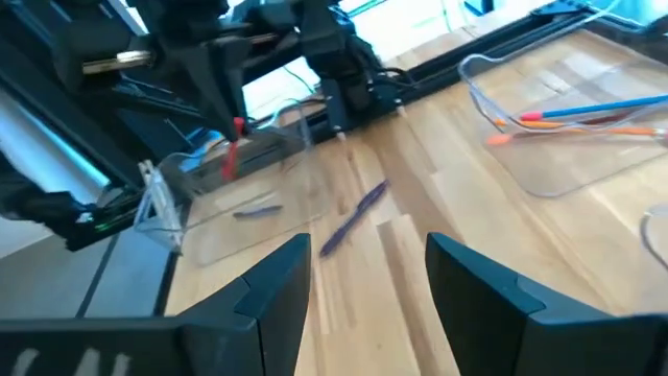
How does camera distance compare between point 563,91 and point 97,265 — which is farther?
point 97,265

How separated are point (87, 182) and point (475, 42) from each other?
126.60 inches

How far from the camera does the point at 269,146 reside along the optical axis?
1.919 ft

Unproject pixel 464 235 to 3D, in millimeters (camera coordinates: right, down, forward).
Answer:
(135, 51, 366)

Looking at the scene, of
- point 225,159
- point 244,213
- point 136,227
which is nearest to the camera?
point 136,227

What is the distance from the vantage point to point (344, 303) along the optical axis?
0.37 meters

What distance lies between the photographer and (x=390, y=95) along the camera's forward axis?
1.811 ft

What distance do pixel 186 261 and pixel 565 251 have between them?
0.49 meters

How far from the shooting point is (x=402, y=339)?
0.32 m

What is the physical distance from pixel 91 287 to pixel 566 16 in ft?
8.52

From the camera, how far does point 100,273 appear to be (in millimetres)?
2126

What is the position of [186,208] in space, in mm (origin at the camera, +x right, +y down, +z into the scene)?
(-276, 36, 604)

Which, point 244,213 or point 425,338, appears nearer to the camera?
point 425,338

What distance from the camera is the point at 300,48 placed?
0.48 metres

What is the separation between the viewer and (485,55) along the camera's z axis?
1.862 feet

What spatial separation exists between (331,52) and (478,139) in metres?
0.24

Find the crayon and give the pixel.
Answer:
(231, 157)

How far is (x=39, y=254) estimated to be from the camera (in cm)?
263.4
